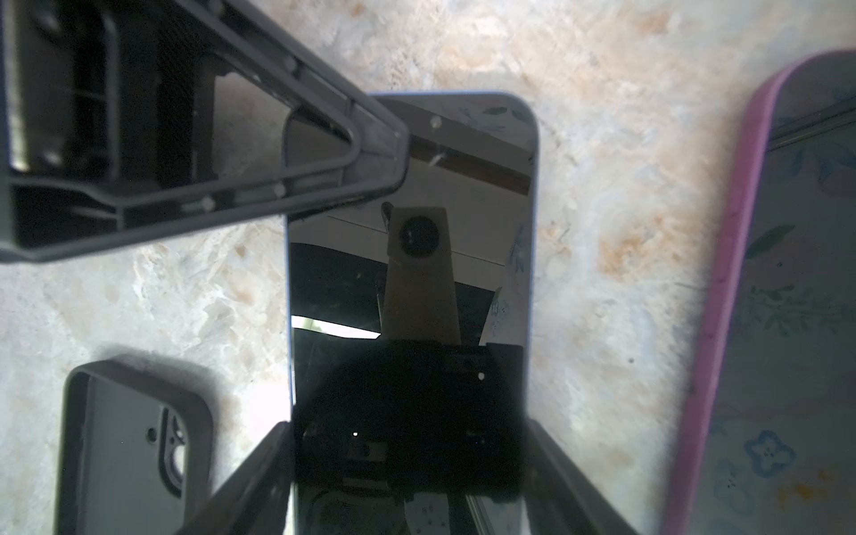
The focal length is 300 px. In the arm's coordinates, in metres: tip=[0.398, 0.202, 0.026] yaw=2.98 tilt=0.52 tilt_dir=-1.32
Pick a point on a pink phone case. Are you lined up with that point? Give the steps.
Pink phone case: pixel (762, 104)
Where the gripper would land: (402, 439)
Error right in the image ≈ 0.093 m
Error up in the image ≈ 0.088 m
Image right, in the arm's axes = (cos(yaw), sin(yaw)) = (cos(2.98), sin(2.98)) = (-0.987, 0.161)
Image up, in the arm's axes = (-sin(yaw), cos(yaw)) = (-0.161, -0.987)
Move = error right × image right + error up × image up = 0.093 × (-0.987, 0.161) + 0.088 × (-0.161, -0.987) = (-0.106, -0.072) m
Target = tip + move = (0.398, 0.202) + (-0.106, -0.072) = (0.292, 0.130) m
Distance to move = √((-0.106)² + (-0.072)²) = 0.128 m
Lined up (within 0.02 m)? 0.128 ≥ 0.02, so no
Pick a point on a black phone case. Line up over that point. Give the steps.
Black phone case: pixel (120, 493)
Where the gripper would land: (402, 439)
Error right in the image ≈ -0.137 m
Error up in the image ≈ -0.047 m
Image right, in the arm's axes = (cos(yaw), sin(yaw)) = (cos(2.98), sin(2.98)) = (-0.987, 0.161)
Image up, in the arm's axes = (-sin(yaw), cos(yaw)) = (-0.161, -0.987)
Move = error right × image right + error up × image up = -0.137 × (-0.987, 0.161) + (-0.047) × (-0.161, -0.987) = (0.143, 0.024) m
Target = tip + move = (0.398, 0.202) + (0.143, 0.024) = (0.541, 0.226) m
Distance to move = √(0.143² + 0.024²) = 0.145 m
Lined up already (within 0.02 m)? 0.145 ≥ 0.02, so no
